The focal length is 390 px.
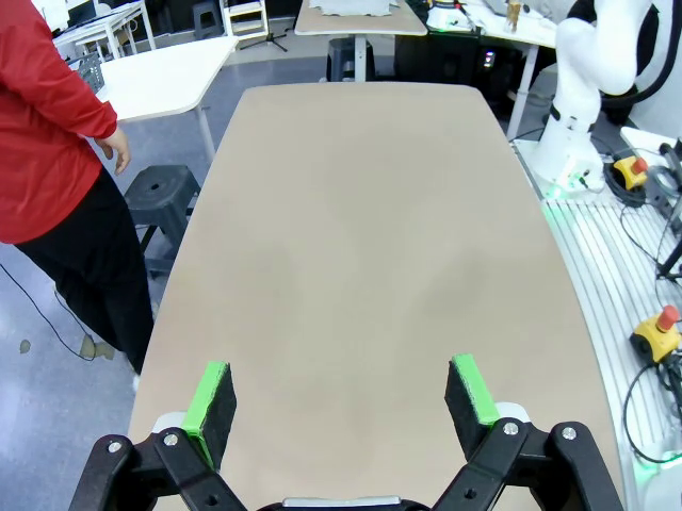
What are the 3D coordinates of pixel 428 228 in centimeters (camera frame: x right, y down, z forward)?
(13.7, -5.3, 58.2)

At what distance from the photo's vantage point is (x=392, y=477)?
36.2cm

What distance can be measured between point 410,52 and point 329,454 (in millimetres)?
1996

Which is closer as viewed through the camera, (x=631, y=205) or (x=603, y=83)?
(x=603, y=83)

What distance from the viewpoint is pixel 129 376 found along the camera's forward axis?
135.0 cm

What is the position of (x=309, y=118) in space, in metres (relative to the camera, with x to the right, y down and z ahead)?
(-0.065, -0.310, 0.792)

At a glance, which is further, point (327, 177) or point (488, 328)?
point (327, 177)

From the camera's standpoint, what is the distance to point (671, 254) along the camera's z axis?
0.590 meters

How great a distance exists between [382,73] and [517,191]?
234.7 cm

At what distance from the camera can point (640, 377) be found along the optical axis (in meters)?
0.534

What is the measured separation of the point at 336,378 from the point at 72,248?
26.71 inches

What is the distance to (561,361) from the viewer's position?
1.422 ft

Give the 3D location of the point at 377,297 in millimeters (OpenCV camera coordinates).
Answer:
(50, 46, 505)

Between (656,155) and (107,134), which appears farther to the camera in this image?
(656,155)

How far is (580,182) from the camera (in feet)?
2.623

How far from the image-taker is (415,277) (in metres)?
0.524

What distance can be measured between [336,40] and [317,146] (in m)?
1.936

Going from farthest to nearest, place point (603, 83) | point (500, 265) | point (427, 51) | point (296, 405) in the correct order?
point (427, 51), point (603, 83), point (500, 265), point (296, 405)

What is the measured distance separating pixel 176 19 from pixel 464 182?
4.894 meters

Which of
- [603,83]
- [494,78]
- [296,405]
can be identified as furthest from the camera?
[494,78]

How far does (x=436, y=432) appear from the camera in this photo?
390 millimetres

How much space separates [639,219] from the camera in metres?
0.788

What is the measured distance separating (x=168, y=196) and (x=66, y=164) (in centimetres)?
72.0
